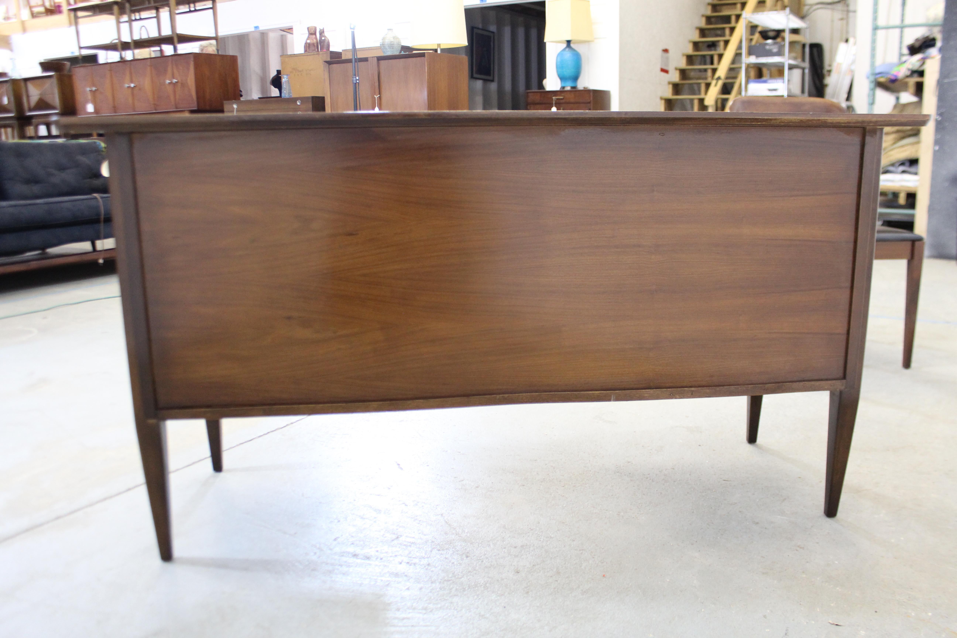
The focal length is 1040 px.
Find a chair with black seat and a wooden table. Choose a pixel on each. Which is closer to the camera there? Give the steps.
Chair with black seat: pixel (883, 239), depth ≈ 281.9 cm
Wooden table: pixel (486, 265), depth ≈ 188.7 cm
Depths: 188.7 < 281.9
Closer to the camera: wooden table
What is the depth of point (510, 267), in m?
1.892
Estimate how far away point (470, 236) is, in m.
1.875
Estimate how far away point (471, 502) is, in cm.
217.5
